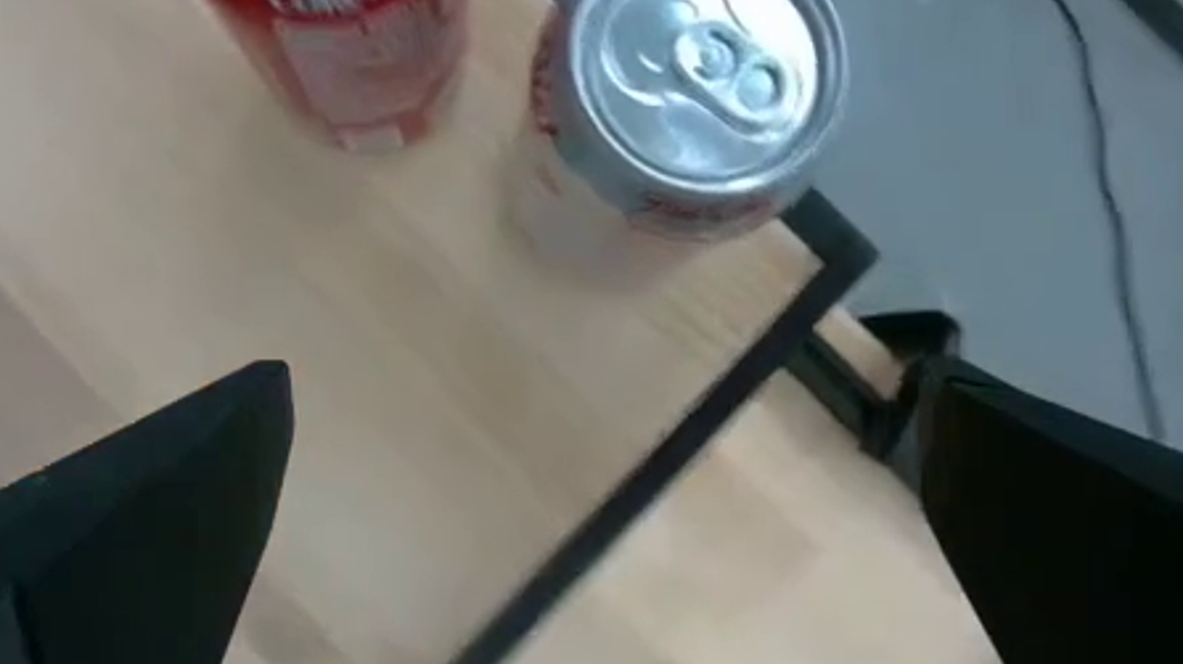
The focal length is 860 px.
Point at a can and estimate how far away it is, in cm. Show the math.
Location: (686, 62)
Endpoints: (533, 72), (829, 131)
Apparent size = √((829 - 533)² + (131 - 72)²) = 302 px
Physical size ≈ 5.9 cm
Depth = focal length · physical size / apparent size = 860 · 5.9 / 302 = 16.8 cm
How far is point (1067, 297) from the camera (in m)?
1.262
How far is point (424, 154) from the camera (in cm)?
28.3
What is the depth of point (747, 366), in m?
0.271
